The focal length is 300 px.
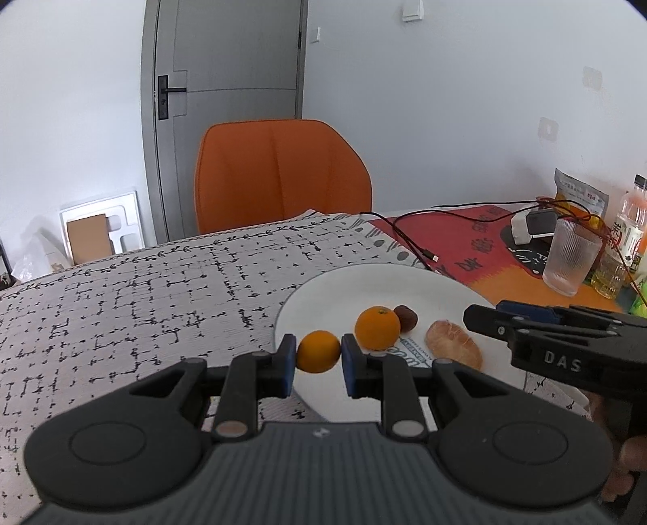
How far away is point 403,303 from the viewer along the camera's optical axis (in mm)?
292

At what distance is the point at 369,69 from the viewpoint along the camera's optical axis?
1.02 m

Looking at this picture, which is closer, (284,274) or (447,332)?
(447,332)

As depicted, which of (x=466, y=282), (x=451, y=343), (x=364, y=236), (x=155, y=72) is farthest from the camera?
(x=155, y=72)

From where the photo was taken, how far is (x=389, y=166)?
3.599 feet

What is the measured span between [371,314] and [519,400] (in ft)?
0.60

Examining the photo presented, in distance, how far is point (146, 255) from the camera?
372 millimetres

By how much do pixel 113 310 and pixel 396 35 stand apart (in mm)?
1186

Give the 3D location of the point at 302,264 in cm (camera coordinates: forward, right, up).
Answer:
(36.9, -2.3, 0.6)

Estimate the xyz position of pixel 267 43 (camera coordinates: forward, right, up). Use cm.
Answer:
(126.0, -28.7, 122.0)

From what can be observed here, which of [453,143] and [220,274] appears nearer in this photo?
[220,274]

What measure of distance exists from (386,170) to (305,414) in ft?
3.53

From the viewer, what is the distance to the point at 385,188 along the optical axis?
45.26 inches

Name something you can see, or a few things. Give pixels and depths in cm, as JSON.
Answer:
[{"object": "white plate", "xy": [364, 289], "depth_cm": 29.3}, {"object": "pale wrapped citrus segment", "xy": [454, 343], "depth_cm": 23.2}, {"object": "dark brown round fruit", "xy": [406, 317], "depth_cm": 26.2}, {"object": "orange chair", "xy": [279, 173], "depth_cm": 73.1}]

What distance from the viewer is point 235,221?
2.046ft

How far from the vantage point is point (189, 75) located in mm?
1162

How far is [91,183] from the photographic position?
116.0cm

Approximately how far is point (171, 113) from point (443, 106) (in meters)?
1.24
